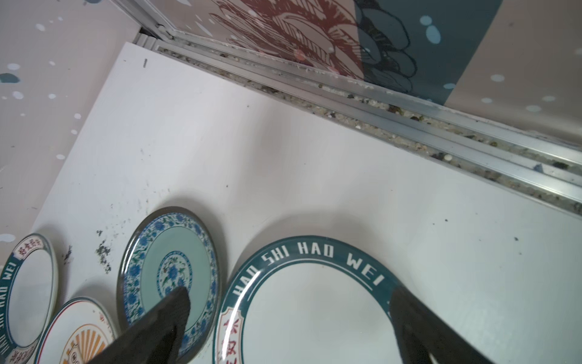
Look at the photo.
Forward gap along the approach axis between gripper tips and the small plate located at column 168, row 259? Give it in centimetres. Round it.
11 centimetres
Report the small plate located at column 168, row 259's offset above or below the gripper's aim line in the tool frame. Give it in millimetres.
Down by 99 millimetres
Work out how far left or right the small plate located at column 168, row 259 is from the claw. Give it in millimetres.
Left by 140 millimetres
